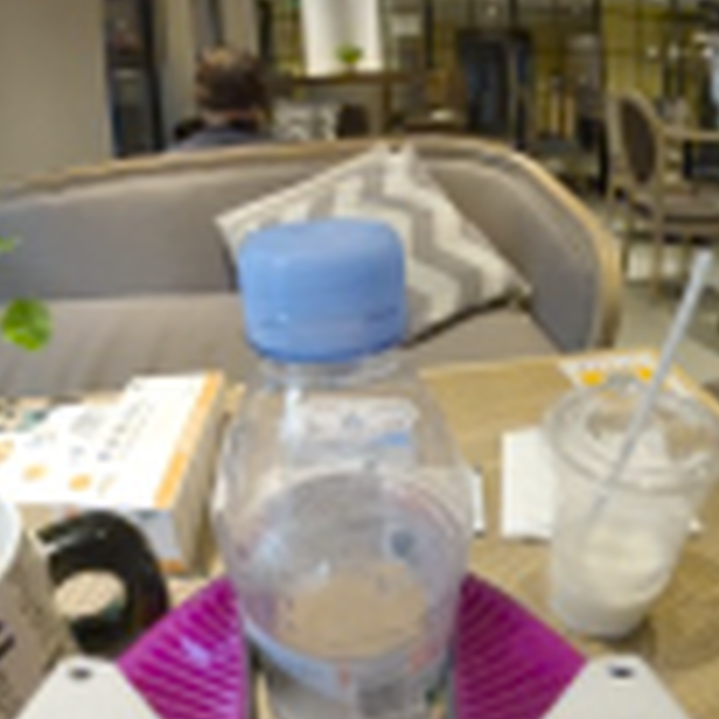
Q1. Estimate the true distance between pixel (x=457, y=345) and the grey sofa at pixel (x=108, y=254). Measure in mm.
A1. I get 864 mm.

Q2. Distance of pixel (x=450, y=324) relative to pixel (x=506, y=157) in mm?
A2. Roughly 446 mm in a straight line.

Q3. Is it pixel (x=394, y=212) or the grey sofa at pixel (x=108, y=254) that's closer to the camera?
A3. Pretty sure it's pixel (x=394, y=212).

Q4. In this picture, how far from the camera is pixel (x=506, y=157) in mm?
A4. The depth is 1310 mm.

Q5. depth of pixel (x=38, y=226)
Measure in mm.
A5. Maybe 1347 mm.

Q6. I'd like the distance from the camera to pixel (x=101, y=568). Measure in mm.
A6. 196 mm, roughly.

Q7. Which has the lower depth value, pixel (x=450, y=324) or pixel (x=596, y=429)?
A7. Pixel (x=596, y=429) is nearer the lens.

